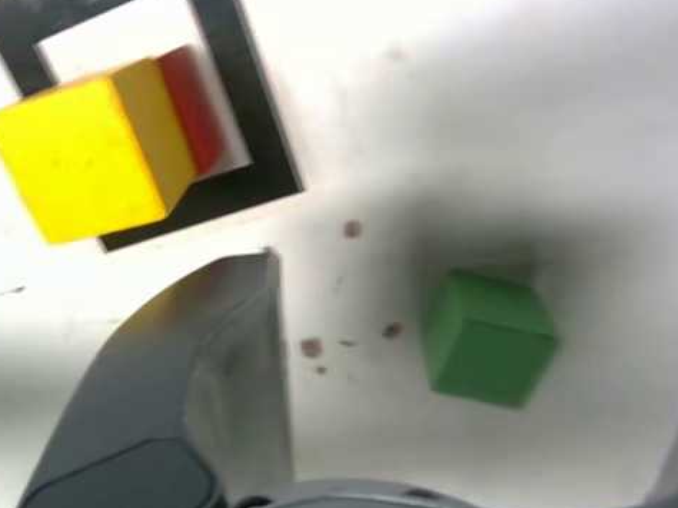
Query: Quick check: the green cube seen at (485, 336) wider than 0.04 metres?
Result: yes
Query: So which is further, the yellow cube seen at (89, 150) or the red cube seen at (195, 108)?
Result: red cube
